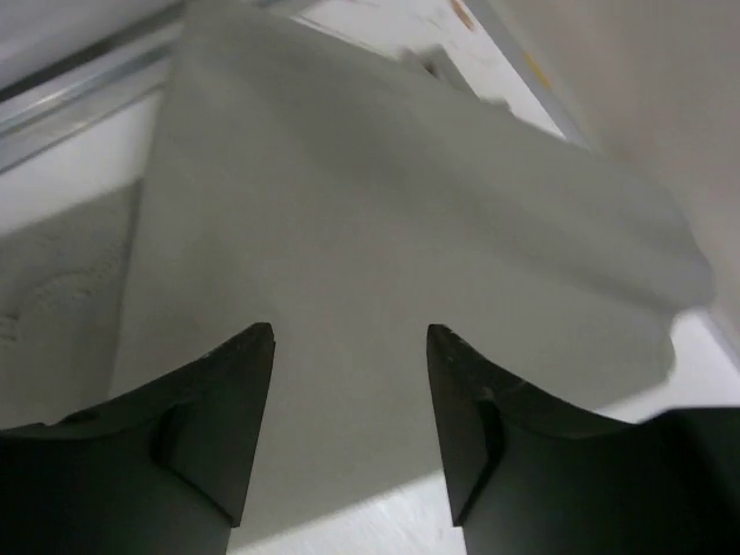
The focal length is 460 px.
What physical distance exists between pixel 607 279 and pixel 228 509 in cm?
32.4

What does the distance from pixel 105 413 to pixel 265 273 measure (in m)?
0.188

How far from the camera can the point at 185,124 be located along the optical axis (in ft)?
0.858

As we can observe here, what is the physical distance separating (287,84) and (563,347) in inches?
10.03

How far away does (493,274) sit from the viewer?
0.313 metres

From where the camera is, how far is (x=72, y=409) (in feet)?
0.714

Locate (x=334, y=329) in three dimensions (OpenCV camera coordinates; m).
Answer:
(-0.021, 0.031, 0.269)

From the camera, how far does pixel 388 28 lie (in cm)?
32.1

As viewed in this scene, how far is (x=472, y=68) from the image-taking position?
34.0 centimetres

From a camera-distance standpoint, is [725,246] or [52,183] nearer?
[52,183]

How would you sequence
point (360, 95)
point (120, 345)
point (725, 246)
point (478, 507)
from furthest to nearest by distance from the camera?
point (725, 246), point (360, 95), point (120, 345), point (478, 507)

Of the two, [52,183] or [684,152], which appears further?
[684,152]

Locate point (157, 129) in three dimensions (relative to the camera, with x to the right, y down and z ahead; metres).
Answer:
(-0.119, -0.083, 0.256)

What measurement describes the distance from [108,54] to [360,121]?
14.7 centimetres

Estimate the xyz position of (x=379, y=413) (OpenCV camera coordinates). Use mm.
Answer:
(6, 80, 269)

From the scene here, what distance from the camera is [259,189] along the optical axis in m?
0.269

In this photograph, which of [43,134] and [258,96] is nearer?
[43,134]

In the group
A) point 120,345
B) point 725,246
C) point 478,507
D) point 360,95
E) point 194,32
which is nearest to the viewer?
point 478,507

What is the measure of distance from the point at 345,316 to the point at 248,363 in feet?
0.506

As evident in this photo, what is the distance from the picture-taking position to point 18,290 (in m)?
0.220

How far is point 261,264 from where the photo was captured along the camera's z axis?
0.262 metres

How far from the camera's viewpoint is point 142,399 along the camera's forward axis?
84 millimetres
